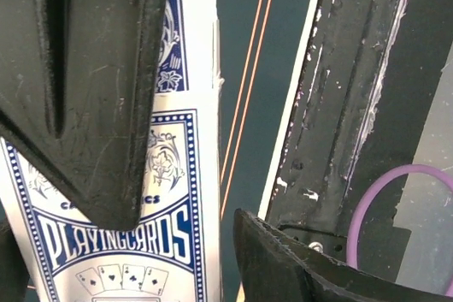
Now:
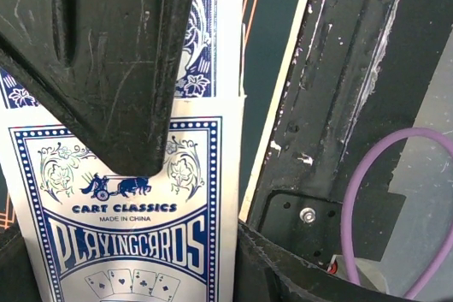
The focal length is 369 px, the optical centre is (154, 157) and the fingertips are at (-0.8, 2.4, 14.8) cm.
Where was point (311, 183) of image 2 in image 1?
[318, 218]
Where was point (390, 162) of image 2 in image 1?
[392, 198]
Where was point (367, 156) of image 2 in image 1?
[369, 191]
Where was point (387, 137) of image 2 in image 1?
[388, 173]
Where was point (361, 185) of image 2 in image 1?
[366, 219]
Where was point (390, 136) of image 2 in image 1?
[390, 172]
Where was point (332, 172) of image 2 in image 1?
[337, 207]
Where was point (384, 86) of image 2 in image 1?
[382, 126]
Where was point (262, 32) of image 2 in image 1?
[266, 78]
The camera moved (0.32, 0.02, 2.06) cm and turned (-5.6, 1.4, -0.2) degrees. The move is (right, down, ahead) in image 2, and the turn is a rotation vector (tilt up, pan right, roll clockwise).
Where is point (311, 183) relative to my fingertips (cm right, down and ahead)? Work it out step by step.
Same point in image 1: (318, 218)
Lens distortion: small
Without the rotation = (318, 218) rotated by (5.6, -1.4, 0.2) degrees = (305, 182)
Parallax in x = 305 − 311 = -6 px, too small to triangulate
Depth by eye ≈ 31.9 cm
Right of the camera = (x − centre x) × depth ÷ focal length = (311 − 154) × 31.9 ÷ 369 = 13.6 cm
Down from the camera = (y − centre y) × depth ÷ focal length = (183 − 157) × 31.9 ÷ 369 = 2.2 cm
From the fingertips = (right, down, depth) − fingertips = (13.6, 2.2, 31.9) − (-0.8, 2.4, 14.8) = (14.4, -0.2, 17.1) cm
Between the fingers? no
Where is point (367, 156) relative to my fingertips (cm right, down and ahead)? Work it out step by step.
Same point in image 1: (369, 191)
Lens distortion: small
Without the rotation = (369, 191) rotated by (5.6, -1.4, 0.2) degrees = (356, 155)
Parallax in x = 356 − 367 = -11 px
Pixels from centre = 356 − 154 = 202 px
Depth = (focal length × move right − pixels from centre × move ahead) ÷ parallax = (369 × 0.32 − 202 × 2.06) ÷ (-11) = (118.08 − 416.12) ÷ (-11) = -298.04 ÷ (-11) = 27.1 cm
Right of the camera ≈ 15.8 cm
Down from the camera ≈ 0.0 cm
From the fingertips = (right, down, depth) − fingertips = (15.8, 0.0, 27.1) − (-0.8, 2.4, 14.8) = (16.6, -2.4, 12.3) cm
Between the fingers? no
